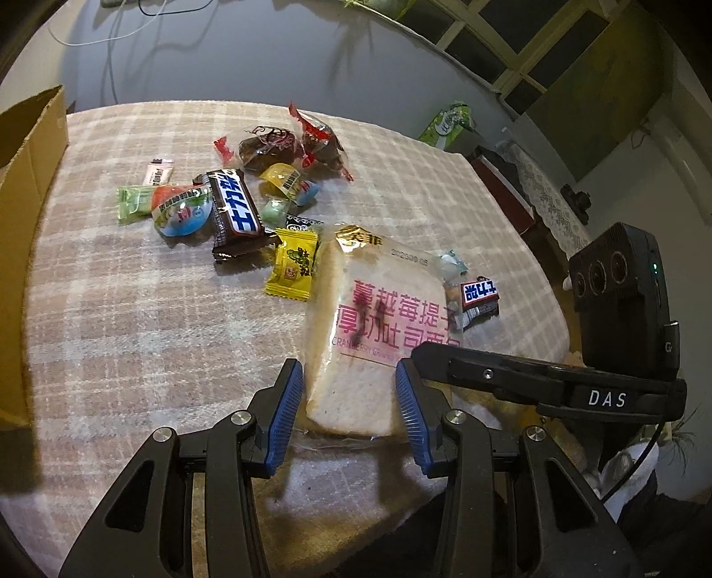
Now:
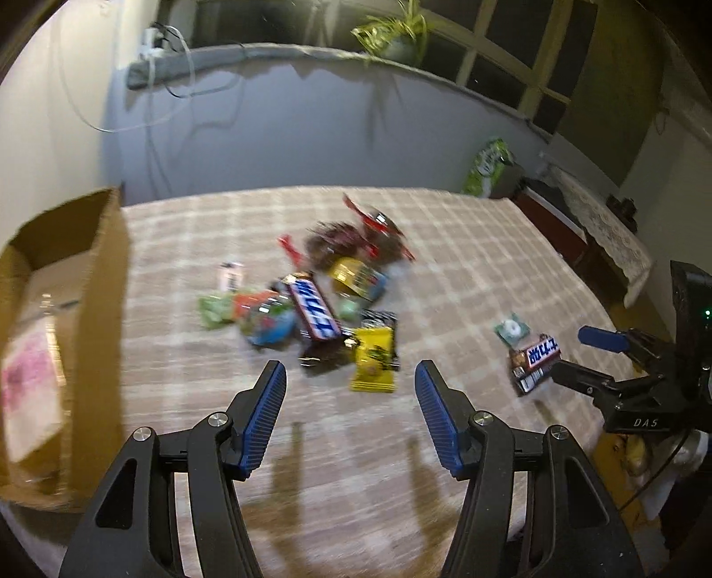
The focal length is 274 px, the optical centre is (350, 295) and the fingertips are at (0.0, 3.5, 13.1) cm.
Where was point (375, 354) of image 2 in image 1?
[296, 256]
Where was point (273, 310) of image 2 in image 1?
[191, 200]
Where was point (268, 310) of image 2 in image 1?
[186, 201]
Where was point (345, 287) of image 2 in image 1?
[273, 188]
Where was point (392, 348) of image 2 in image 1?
[316, 254]
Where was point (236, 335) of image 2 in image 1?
[150, 228]
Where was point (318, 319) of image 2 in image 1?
[239, 212]
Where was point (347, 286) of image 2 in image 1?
[276, 187]
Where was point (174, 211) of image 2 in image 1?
[116, 114]
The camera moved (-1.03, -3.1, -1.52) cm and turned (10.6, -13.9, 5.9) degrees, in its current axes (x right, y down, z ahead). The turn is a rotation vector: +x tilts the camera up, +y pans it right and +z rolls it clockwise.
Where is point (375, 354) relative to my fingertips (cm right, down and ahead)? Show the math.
Match in image 1: (296, 256)
Lens distortion: small
Without the rotation = (296, 256) rotated by (-10.6, 13.9, -5.9) degrees = (362, 310)
Shift in y = 310 - 354 = -44 px
Pixels from centre = 310 - 295 = 15 px
Depth = (focal length * move down - pixels from centre * move ahead) / shift = (274 * (-3.1) - 15 * (-1.52)) / (-44) = (-849.4 - (-22.8)) / (-44) = -826.6 / (-44) = 18.8 cm
Right of the camera ≈ 1.7 cm
Down from the camera ≈ 4.2 cm
From the fingertips = (right, down, depth) - fingertips = (1.7, 4.2, 18.8) - (0.0, 3.5, 13.1) = (1.7, 0.7, 5.7) cm
Is that point where the fingertips would close? no
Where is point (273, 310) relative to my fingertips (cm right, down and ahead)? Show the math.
Match in image 1: (191, 200)
Lens distortion: too large to triangulate
Depth ≈ 18.1 cm
Right of the camera = (x - centre x) * depth / focal length = (273 - 350) * 18.1 / 274 = -5.1 cm
Down from the camera = (y - centre y) * depth / focal length = (310 - 295) * 18.1 / 274 = 1.0 cm
From the fingertips = (right, down, depth) - fingertips = (-5.1, 1.0, 18.1) - (0.0, 3.5, 13.1) = (-5.1, -2.5, 5.0) cm
Is that point where the fingertips would close? no
